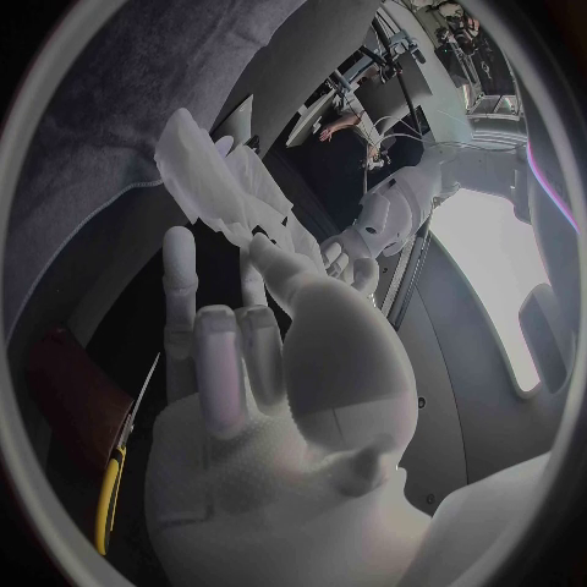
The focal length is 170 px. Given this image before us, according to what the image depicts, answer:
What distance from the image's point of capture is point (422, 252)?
560 mm

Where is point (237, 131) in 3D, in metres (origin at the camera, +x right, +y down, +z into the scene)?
(-0.094, -0.240, 0.242)

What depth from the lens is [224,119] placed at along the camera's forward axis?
18.3cm

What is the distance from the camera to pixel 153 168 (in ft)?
0.400

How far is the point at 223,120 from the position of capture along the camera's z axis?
0.601 feet

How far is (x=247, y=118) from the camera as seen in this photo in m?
0.231

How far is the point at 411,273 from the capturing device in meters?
0.601

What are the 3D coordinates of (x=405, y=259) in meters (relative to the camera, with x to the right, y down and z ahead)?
(0.533, -0.122, 0.637)

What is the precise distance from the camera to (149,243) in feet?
0.723

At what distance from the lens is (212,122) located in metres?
0.163
